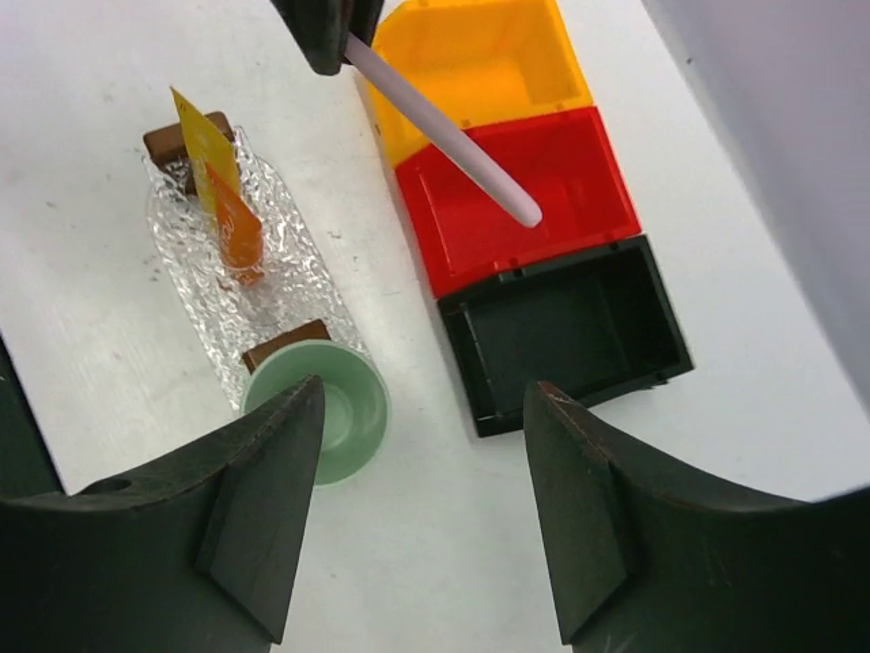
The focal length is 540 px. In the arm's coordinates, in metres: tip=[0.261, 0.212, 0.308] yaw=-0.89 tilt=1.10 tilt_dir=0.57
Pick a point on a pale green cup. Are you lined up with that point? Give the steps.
Pale green cup: pixel (358, 400)
Where the gripper would land if lowered vertically: (355, 423)
Offset right in the image ≈ 0.001 m
Offset up in the image ≈ 0.016 m
Image right, in the arm's axes = (cos(yaw), sin(yaw)) = (cos(-0.89), sin(-0.89)) = (0.629, -0.777)
Image up, in the arm's axes = (-sin(yaw), cos(yaw)) = (0.777, 0.629)
Move = offset right × image right + offset up × image up = 0.001 × (0.629, -0.777) + 0.016 × (0.777, 0.629) = (0.013, 0.009) m
Target = tip + move = (0.261, 0.212) + (0.013, 0.009) = (0.274, 0.221) m
Length of the move = √(0.013² + 0.009²) = 0.016 m
Lined up (within 0.02 m)? 0.016 < 0.02, so yes
